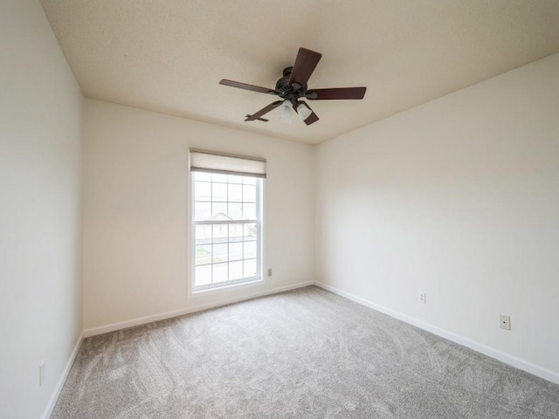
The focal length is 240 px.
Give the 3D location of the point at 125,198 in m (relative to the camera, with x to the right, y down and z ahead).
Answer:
(-1.74, -0.12, 2.68)

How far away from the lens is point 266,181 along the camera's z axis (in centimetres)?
371

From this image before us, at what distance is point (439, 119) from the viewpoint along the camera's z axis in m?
2.50

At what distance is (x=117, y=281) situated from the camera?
264 centimetres

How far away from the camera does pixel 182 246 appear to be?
302 cm

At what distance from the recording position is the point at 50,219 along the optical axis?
1583 millimetres

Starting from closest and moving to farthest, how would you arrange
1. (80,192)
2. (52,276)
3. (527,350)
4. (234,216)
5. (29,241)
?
(29,241) → (52,276) → (527,350) → (80,192) → (234,216)

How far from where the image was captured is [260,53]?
1.82 m

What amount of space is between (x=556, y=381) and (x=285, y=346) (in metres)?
2.10

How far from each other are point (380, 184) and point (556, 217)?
1.58 meters

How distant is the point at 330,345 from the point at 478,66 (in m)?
2.80

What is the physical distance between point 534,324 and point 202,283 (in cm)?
339

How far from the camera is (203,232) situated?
3.25 m

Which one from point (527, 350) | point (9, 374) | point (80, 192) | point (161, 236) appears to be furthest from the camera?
point (161, 236)

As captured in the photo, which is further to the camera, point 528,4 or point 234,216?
point 234,216

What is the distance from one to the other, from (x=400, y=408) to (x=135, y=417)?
172 centimetres

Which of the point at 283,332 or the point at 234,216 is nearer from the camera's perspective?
the point at 283,332

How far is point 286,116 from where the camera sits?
2102mm

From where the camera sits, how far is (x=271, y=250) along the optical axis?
12.3ft

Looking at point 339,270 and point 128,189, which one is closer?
point 128,189

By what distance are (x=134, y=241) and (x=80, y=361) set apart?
1168mm

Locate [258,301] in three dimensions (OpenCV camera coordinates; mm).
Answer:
(-295, 1324, 3410)

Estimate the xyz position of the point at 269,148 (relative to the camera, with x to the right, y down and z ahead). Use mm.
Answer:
(-158, -956, 3740)
